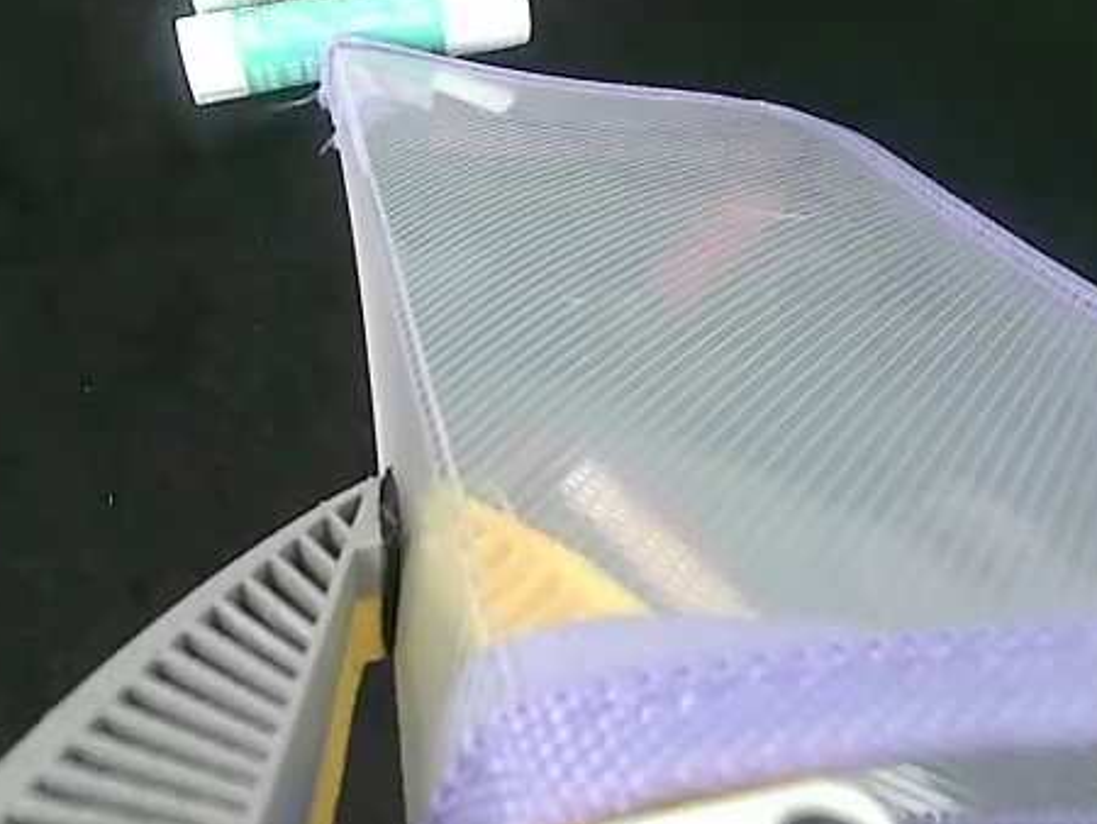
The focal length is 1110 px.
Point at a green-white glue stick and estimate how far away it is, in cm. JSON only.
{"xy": [474, 10], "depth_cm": 26.5}
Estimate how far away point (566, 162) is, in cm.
25.5
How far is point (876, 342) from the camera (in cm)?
23.2
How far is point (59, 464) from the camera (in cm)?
25.6
